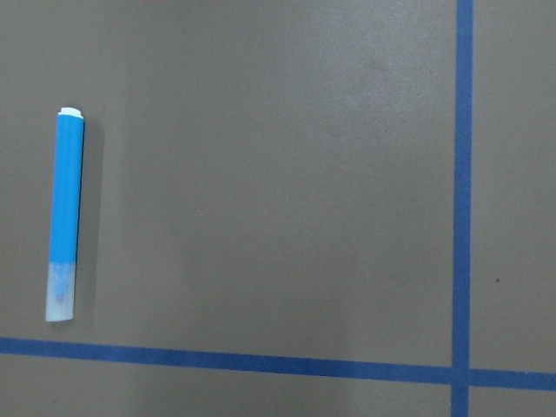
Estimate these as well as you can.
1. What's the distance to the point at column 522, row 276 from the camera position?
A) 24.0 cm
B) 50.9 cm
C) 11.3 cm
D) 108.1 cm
A) 24.0 cm
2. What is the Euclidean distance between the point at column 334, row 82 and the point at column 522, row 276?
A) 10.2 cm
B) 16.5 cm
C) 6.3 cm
B) 16.5 cm
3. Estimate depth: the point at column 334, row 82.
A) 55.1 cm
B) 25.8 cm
B) 25.8 cm
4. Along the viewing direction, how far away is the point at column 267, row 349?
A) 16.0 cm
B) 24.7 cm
B) 24.7 cm
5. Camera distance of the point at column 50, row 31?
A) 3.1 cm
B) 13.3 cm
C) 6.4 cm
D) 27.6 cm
D) 27.6 cm
